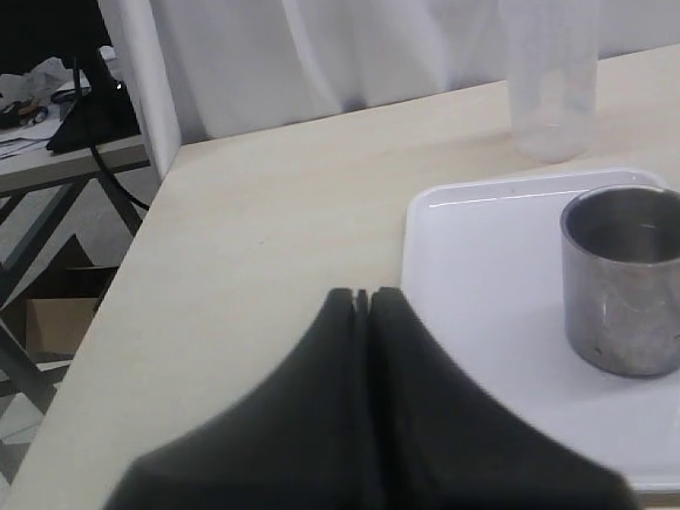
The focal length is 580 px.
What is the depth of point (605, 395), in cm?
30.5
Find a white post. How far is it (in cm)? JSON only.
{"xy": [136, 52], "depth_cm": 59.6}
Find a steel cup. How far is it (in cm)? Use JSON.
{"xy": [636, 280], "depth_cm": 27.5}
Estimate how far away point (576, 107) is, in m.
0.478
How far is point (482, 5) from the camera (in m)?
0.626
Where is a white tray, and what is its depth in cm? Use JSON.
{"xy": [480, 263], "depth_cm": 40.9}
